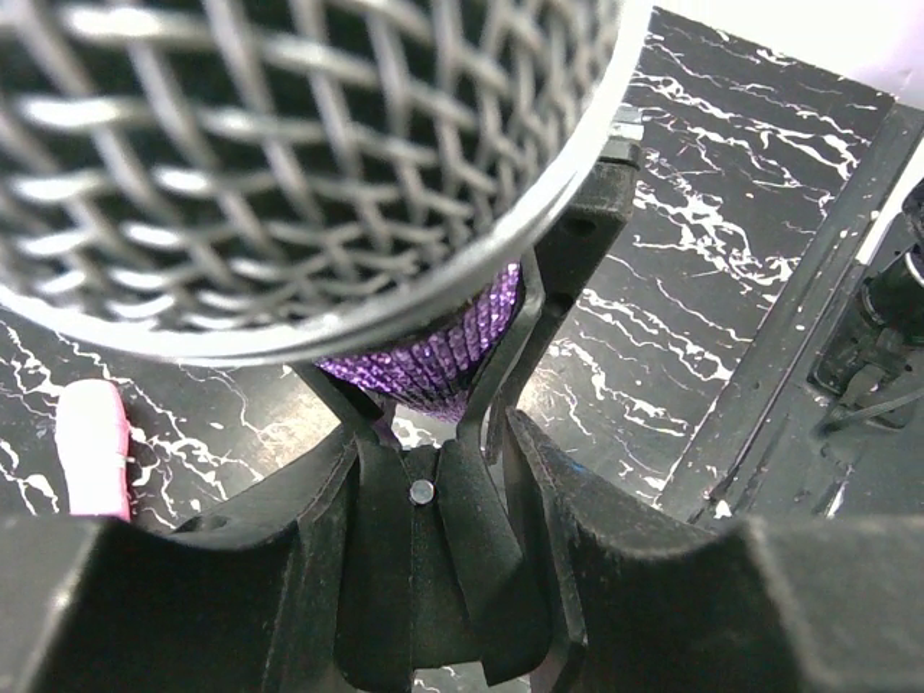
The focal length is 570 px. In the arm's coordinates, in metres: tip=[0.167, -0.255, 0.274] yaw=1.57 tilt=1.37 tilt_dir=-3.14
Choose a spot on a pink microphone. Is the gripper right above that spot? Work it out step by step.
Pink microphone: at (91, 425)
Where the gripper would land: (444, 420)
Error right in the picture ≈ -0.256 m
Error up in the picture ≈ 0.086 m
Picture right, in the arm's axes = (cos(yaw), sin(yaw)) = (cos(1.57), sin(1.57)) = (0.001, 1.000)
Picture up, in the arm's axes = (-sin(yaw), cos(yaw)) = (-1.000, 0.001)
Move = error right * picture right + error up * picture up = -0.256 * (0.001, 1.000) + 0.086 * (-1.000, 0.001) = (-0.086, -0.256) m
Target = tip + move = (0.167, -0.255) + (-0.086, -0.256) = (0.081, -0.511) m
Length of the move = sqrt((-0.086)^2 + (-0.256)^2) = 0.270 m
Lined up (within 0.02 m)? 0.270 >= 0.02, so no
